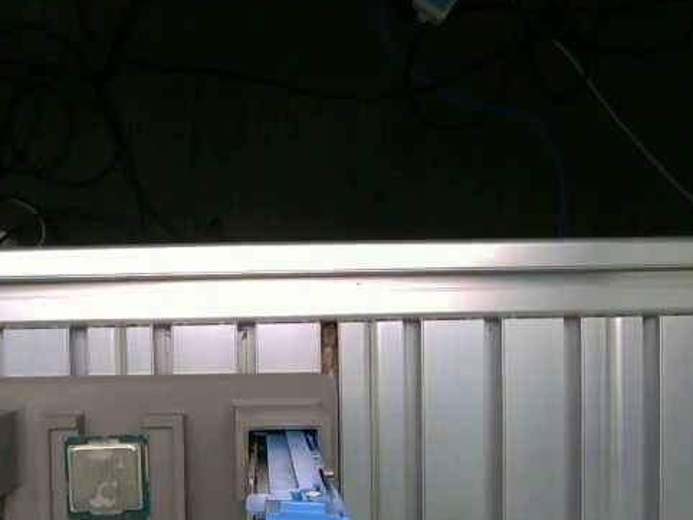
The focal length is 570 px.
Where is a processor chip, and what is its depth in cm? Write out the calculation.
Pixel: (107, 466)
Endpoints: (105, 437), (109, 517)
Size in pixels = √((109 - 105)² + (517 - 437)²) = 80 px
Physical size ≈ 3.6 cm
Depth = focal length · physical size / size in pixels = 570 · 3.6 / 80 = 25.6 cm
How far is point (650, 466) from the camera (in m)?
0.280
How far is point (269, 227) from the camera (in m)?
1.098
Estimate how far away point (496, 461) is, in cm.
27.7
